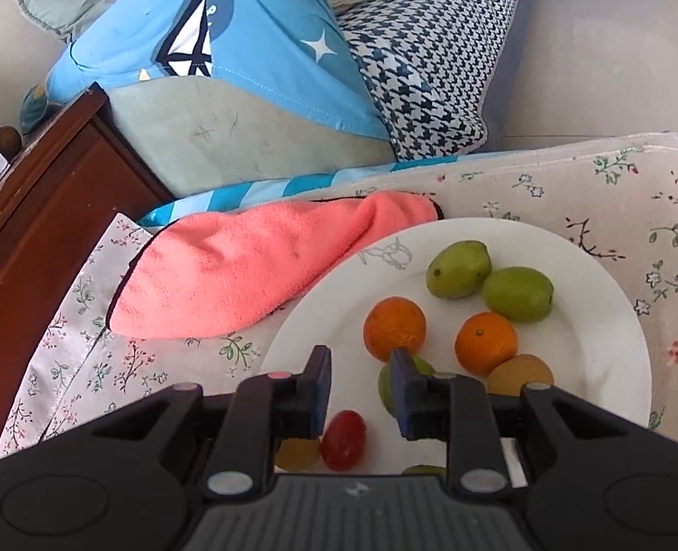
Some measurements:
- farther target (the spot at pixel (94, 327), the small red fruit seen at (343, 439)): The spot at pixel (94, 327).
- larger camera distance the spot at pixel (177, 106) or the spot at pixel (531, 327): The spot at pixel (177, 106).
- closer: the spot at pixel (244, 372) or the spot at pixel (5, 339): The spot at pixel (244, 372).
